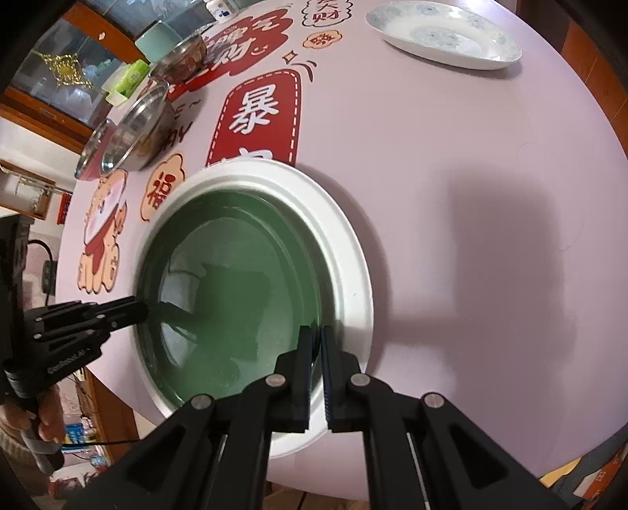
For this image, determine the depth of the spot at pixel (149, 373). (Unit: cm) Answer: The spot at pixel (149, 373) sits about 16.2 centimeters away.
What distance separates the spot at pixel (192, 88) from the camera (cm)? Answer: It's 25.0 centimeters away.
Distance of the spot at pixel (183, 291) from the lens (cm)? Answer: 17.7 centimeters from the camera.
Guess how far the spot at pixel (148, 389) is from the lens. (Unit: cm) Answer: 15.8 centimeters, roughly.
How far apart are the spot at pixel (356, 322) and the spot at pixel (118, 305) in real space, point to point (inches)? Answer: Best guess: 7.5 inches.
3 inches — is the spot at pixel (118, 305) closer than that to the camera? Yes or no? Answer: No.
